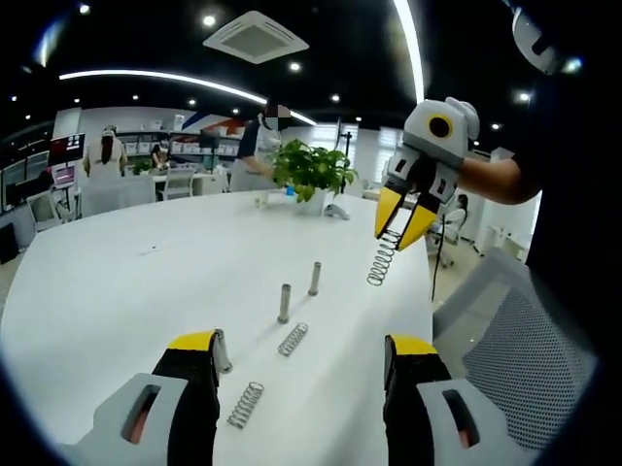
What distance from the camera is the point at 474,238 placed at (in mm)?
3805

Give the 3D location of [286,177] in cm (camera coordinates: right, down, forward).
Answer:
(-9.2, -27.8, 86.4)

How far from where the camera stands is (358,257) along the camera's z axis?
20.43 inches

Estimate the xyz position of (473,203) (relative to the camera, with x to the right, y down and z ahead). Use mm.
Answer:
(4039, -913, 3714)

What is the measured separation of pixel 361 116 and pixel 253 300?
17.551ft

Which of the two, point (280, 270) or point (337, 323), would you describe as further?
point (280, 270)

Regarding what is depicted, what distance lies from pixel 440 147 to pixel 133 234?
0.723 metres

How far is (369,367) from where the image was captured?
202 millimetres

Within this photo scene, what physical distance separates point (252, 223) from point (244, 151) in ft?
2.911

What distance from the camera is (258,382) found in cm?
17.0

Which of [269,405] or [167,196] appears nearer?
[269,405]

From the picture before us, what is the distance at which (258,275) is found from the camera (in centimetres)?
37.6

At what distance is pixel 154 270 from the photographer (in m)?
0.318

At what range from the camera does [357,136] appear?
15.898 feet

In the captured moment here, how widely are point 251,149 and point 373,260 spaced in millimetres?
1191

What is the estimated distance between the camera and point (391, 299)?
13.64 inches

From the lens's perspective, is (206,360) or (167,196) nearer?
(206,360)

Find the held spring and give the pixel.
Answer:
[381, 259]
